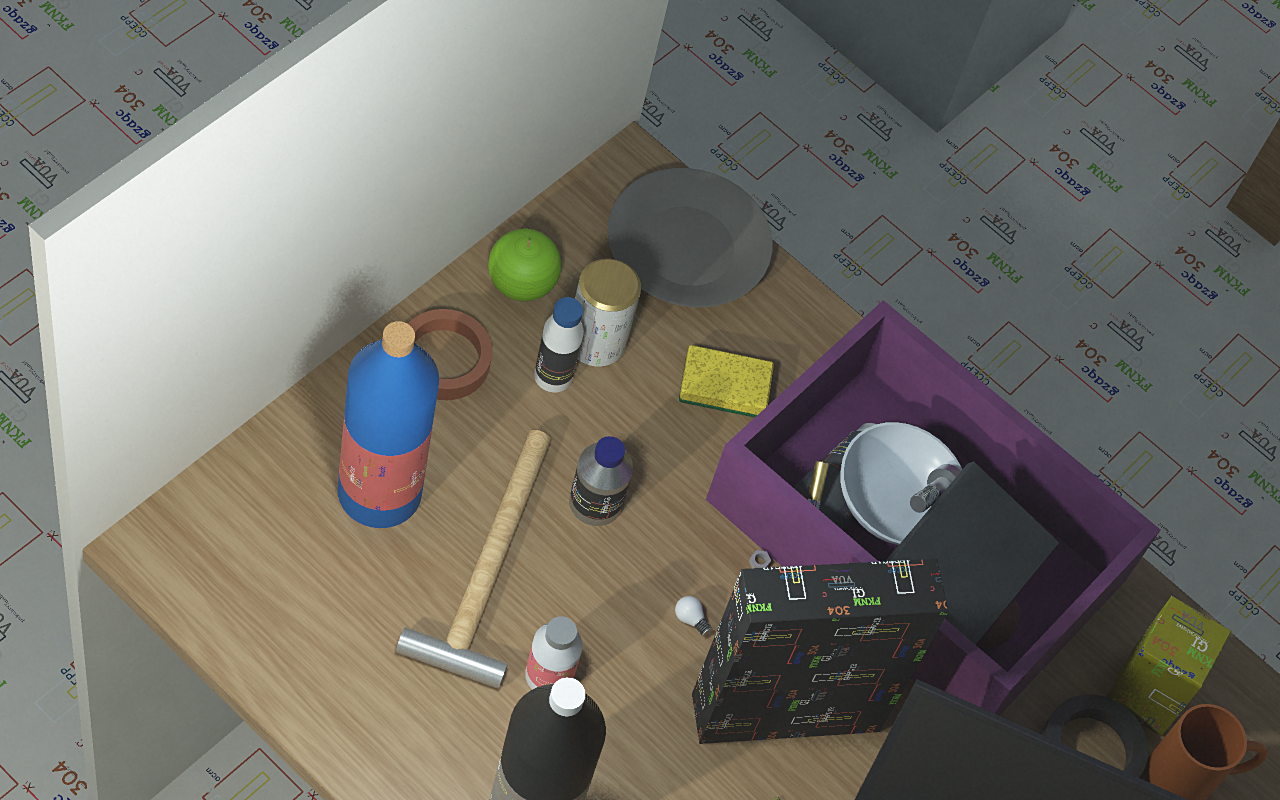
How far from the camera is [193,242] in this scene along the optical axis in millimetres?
2323

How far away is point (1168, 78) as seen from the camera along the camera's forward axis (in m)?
4.195

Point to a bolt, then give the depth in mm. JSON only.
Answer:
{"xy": [934, 487], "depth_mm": 2653}

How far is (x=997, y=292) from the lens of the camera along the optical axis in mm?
3931

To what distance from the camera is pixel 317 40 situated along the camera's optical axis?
2.255 metres

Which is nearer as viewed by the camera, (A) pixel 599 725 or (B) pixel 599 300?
(A) pixel 599 725

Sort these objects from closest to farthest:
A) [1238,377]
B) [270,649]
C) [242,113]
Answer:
1. [242,113]
2. [270,649]
3. [1238,377]

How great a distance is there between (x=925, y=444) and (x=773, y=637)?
40.7 cm

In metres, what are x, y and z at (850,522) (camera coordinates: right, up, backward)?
(0.221, -0.129, -2.705)

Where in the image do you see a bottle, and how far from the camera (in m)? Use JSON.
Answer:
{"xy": [554, 653], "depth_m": 2.527}

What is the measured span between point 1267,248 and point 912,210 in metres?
0.571

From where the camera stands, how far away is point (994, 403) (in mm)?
2709

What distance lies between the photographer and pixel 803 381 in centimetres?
268.8

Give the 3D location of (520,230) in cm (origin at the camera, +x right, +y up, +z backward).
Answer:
(-13.0, 18.4, -279.9)

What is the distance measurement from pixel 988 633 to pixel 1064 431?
122.1cm

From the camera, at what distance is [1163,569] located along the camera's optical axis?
12.224ft

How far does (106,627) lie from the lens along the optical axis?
280.2cm

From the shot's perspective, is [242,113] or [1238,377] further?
[1238,377]

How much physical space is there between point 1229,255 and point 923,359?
4.721 feet
